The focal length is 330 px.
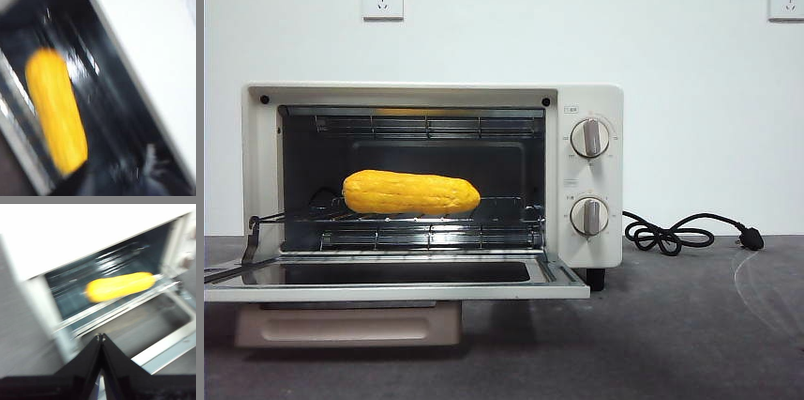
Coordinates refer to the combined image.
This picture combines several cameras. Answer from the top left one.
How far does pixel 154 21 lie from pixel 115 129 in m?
0.204

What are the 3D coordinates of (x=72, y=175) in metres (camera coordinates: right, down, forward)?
(-0.009, 0.026, 0.112)

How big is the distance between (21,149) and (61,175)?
5.7cm

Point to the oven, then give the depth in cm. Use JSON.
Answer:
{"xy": [175, 54], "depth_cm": 34.6}

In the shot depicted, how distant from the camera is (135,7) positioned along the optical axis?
321 millimetres

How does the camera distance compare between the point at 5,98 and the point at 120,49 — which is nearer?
the point at 120,49

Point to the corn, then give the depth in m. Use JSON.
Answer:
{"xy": [54, 110], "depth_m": 0.324}

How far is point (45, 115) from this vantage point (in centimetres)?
32.8

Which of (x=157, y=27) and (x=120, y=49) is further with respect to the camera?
(x=157, y=27)

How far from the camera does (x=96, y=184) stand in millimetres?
396

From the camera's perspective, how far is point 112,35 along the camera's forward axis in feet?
0.936

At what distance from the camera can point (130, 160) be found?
454 mm

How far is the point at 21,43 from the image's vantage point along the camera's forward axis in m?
0.378

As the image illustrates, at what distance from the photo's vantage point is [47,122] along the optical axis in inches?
12.93

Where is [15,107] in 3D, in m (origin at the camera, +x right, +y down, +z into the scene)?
(-0.093, 0.011, 0.386)

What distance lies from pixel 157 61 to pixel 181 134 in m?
0.073

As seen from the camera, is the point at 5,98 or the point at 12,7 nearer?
the point at 12,7

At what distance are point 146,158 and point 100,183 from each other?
0.250ft

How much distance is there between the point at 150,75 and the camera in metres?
0.294
